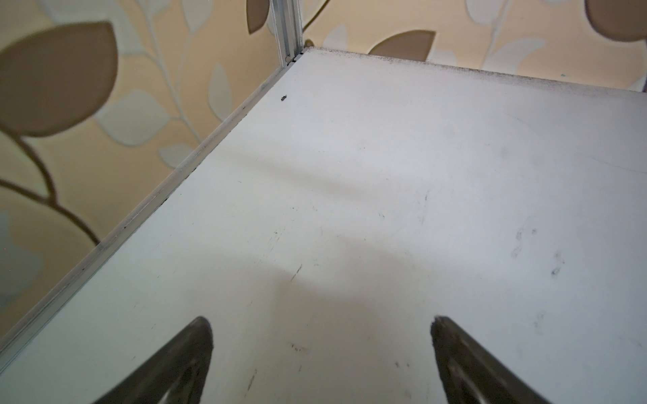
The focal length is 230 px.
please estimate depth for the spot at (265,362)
13.7 cm
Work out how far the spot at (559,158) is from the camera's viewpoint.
22.0 cm
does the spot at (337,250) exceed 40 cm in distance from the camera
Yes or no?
no
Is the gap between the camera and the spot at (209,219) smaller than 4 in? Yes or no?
no
